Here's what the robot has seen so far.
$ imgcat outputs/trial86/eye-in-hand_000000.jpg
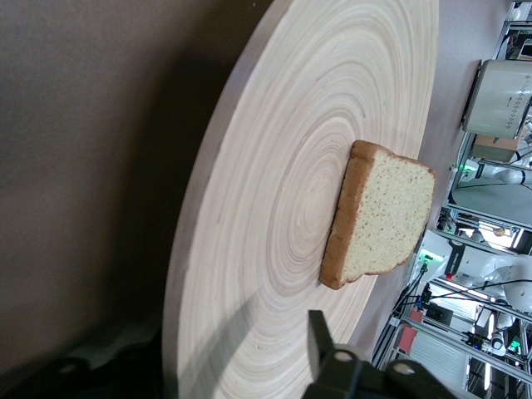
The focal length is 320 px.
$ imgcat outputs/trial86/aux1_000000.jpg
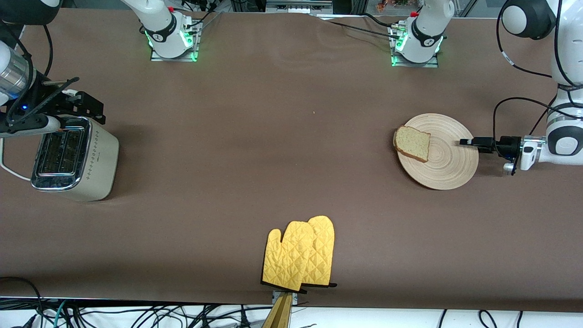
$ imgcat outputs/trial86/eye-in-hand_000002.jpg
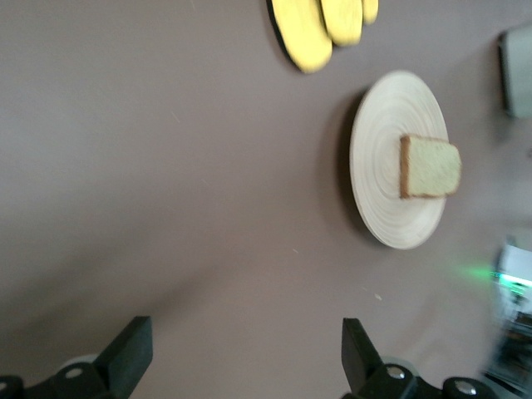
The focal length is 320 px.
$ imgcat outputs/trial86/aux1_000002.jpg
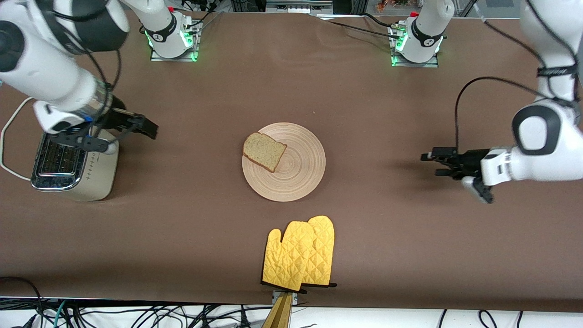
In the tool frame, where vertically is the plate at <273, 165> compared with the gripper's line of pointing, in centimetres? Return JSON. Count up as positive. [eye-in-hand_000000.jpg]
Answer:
{"up_cm": 8.0}
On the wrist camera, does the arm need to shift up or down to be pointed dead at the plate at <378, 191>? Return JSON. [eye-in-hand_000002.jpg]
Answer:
{"value": "up"}
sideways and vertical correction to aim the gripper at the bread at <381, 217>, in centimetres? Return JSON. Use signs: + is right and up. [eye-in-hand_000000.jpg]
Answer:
{"right_cm": 10.4, "up_cm": 4.1}
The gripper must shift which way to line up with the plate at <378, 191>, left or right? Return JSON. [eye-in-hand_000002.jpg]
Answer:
{"value": "right"}
